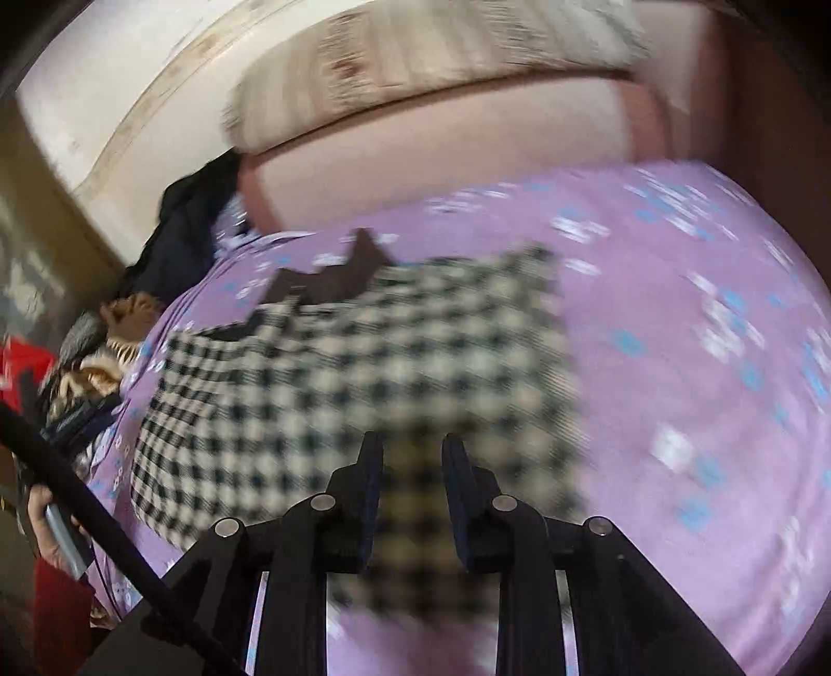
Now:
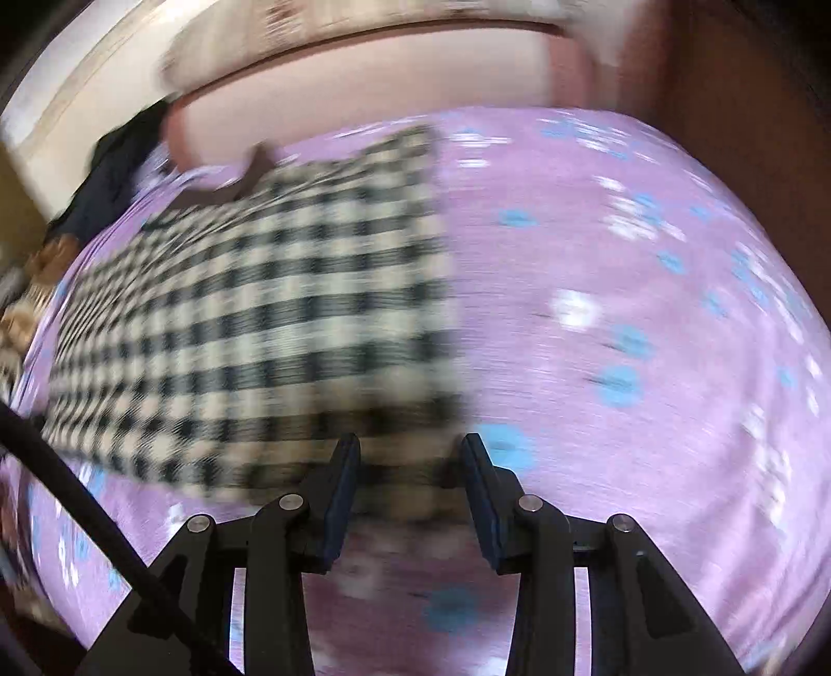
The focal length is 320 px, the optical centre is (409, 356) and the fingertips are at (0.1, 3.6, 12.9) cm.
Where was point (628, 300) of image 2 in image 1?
[715, 432]
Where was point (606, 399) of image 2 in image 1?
[683, 526]
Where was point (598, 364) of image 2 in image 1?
[685, 497]
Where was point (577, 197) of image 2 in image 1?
[676, 307]
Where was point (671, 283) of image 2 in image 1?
[749, 402]
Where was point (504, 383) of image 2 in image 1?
[614, 514]
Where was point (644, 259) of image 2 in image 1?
[730, 379]
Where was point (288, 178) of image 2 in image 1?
[402, 279]
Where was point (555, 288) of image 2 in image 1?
[660, 425]
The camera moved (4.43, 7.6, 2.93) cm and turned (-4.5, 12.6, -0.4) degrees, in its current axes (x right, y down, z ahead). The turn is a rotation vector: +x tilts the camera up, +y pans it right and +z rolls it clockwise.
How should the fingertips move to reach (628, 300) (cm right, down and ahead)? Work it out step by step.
In image 1: (715, 432)
Lens distortion: too large to triangulate
Estimated depth ~ 16.3 cm
Right of the camera ~ 13.7 cm
Down from the camera ~ -3.5 cm
From the fingertips = (right, down, depth) - fingertips = (13.7, -3.5, 16.3) - (0.1, 3.6, 12.9) = (13.6, -7.1, 3.4) cm
Would the fingertips close on that exact spot? no
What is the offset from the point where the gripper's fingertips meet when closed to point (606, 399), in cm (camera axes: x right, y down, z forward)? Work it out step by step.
In image 1: (683, 526)
Lens distortion: too large to triangulate
Estimated depth ~ 13.6 cm
Right of the camera ~ 9.8 cm
Down from the camera ~ 2.1 cm
From the fingertips = (right, down, depth) - fingertips = (9.8, 2.1, 13.6) - (0.1, 3.6, 12.9) = (9.7, -1.5, 0.7) cm
Would the fingertips close on that exact spot? no
